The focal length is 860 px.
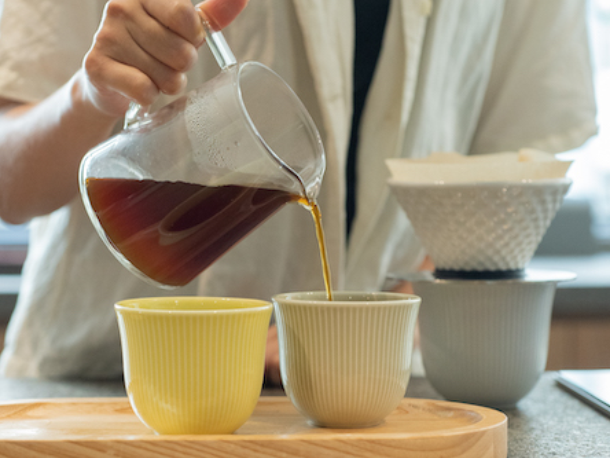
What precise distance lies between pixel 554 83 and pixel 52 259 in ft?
2.48

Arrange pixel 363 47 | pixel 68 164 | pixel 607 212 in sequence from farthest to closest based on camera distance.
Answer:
pixel 607 212, pixel 363 47, pixel 68 164

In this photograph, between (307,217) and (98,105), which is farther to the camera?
(307,217)

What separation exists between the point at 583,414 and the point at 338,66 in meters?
0.51

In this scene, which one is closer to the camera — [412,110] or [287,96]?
[287,96]

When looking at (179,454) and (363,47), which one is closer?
(179,454)

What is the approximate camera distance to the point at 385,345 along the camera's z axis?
72 cm

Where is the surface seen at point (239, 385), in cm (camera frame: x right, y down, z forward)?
(-5, 13, 70)

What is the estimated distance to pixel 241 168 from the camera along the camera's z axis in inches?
26.7

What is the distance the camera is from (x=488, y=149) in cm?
132

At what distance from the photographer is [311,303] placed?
707 millimetres

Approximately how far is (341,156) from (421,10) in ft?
0.72

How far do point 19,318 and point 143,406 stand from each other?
0.55 meters

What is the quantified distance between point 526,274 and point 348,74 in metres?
0.37

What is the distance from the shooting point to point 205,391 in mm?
680

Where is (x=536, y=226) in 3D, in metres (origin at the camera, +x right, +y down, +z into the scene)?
(0.23, 0.00, 0.86)

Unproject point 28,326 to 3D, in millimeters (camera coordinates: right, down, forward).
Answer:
(-375, 132, 1160)

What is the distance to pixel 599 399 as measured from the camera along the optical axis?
2.85ft

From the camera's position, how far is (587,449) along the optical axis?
711 millimetres

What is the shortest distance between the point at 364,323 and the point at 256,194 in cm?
14

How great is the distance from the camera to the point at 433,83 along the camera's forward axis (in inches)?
46.1

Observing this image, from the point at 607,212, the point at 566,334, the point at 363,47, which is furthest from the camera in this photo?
the point at 607,212

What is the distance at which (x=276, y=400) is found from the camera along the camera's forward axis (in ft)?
2.78
